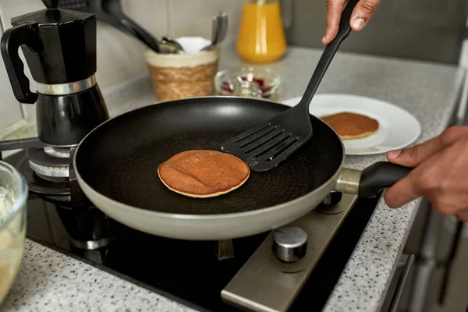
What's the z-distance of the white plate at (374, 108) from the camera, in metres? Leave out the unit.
1.099
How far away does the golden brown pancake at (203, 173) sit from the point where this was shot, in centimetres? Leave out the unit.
81.8
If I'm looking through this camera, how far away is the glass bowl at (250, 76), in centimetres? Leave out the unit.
114.1
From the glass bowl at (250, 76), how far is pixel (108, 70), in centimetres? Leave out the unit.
22.8
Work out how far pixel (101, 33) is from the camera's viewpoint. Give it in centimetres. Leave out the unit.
107.9
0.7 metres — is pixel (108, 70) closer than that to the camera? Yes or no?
no
